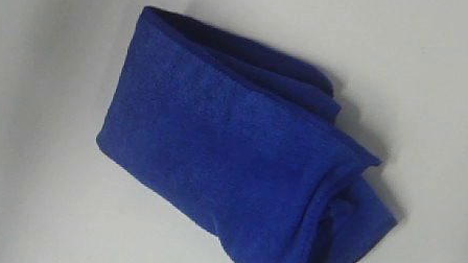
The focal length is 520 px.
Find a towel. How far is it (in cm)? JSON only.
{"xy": [219, 119], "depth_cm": 29.4}
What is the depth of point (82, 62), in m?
0.395
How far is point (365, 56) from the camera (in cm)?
31.4
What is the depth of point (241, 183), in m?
0.295
